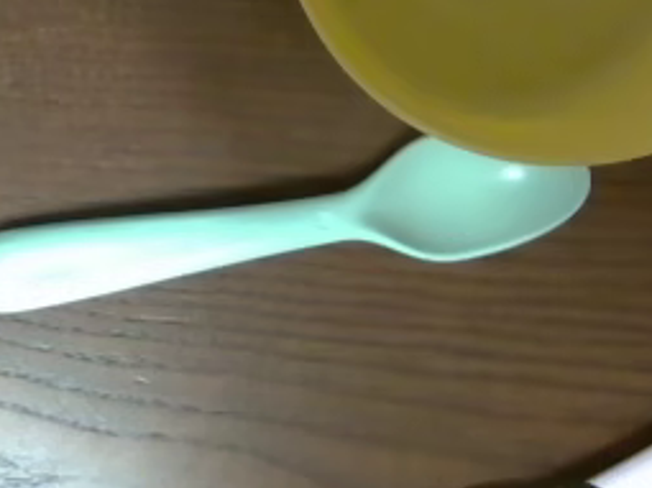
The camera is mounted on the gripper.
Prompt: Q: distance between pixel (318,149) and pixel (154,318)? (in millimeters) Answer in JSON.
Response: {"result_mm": 63}

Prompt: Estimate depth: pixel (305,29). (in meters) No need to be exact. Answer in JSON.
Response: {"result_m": 0.22}

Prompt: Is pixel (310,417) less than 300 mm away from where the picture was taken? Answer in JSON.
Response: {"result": true}

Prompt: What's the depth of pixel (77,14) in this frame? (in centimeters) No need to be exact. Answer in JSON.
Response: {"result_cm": 21}

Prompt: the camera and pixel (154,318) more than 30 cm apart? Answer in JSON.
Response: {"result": false}

